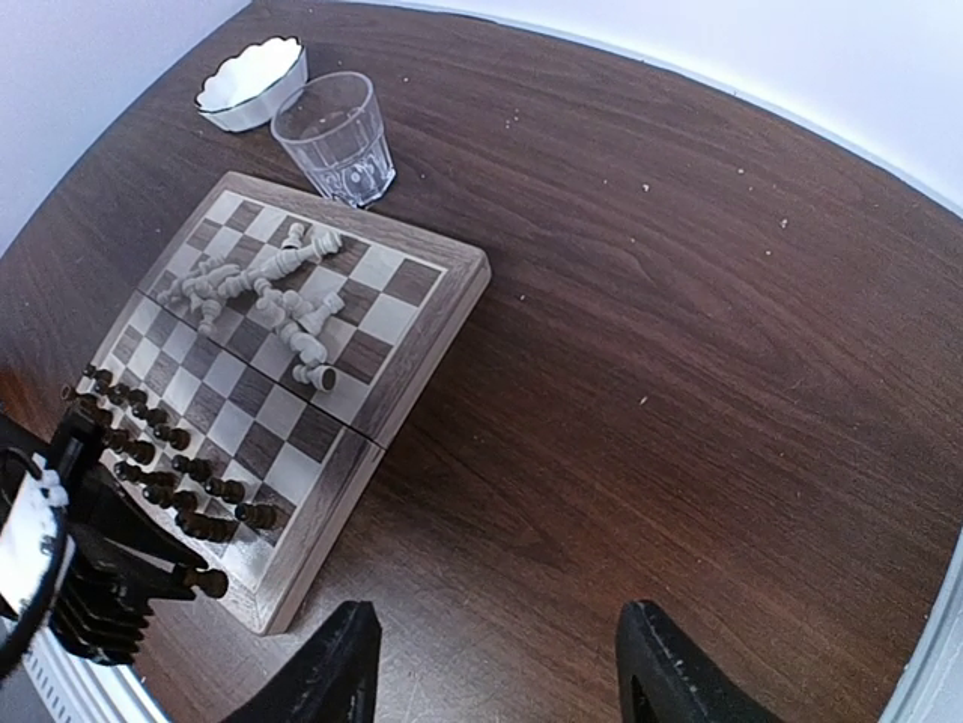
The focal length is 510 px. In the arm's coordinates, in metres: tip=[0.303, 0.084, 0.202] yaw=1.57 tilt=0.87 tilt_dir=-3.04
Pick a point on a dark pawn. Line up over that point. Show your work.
Dark pawn: at (229, 490)
Where the gripper would land: (543, 603)
Error right in the image ≈ -0.190 m
Error up in the image ≈ 0.062 m
Image right, in the arm's axes = (cos(yaw), sin(yaw)) = (cos(1.57), sin(1.57)) = (0.001, 1.000)
Image up, in the arm's axes = (-sin(yaw), cos(yaw)) = (-1.000, 0.001)
Move = error right * image right + error up * image up = -0.190 * (0.001, 1.000) + 0.062 * (-1.000, 0.001) = (-0.062, -0.190) m
Target = tip + move = (0.303, 0.084) + (-0.062, -0.190) = (0.241, -0.106) m
Length of the move = sqrt((-0.062)^2 + (-0.190)^2) = 0.200 m
Lined up before the move (within 0.02 m)? 0.200 >= 0.02, so no
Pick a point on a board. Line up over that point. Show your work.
Board: at (306, 448)
Where the gripper would land: (543, 603)
Error right in the image ≈ -0.138 m
Error up in the image ≈ 0.091 m
Image right, in the arm's axes = (cos(yaw), sin(yaw)) = (cos(1.57), sin(1.57)) = (0.001, 1.000)
Image up, in the arm's axes = (-sin(yaw), cos(yaw)) = (-1.000, 0.001)
Move = error right * image right + error up * image up = -0.138 * (0.001, 1.000) + 0.091 * (-1.000, 0.001) = (-0.091, -0.138) m
Target = tip + move = (0.303, 0.084) + (-0.091, -0.138) = (0.212, -0.054) m
Length of the move = sqrt((-0.091)^2 + (-0.138)^2) = 0.165 m
Lined up before the move (within 0.02 m)? 0.165 >= 0.02, so no
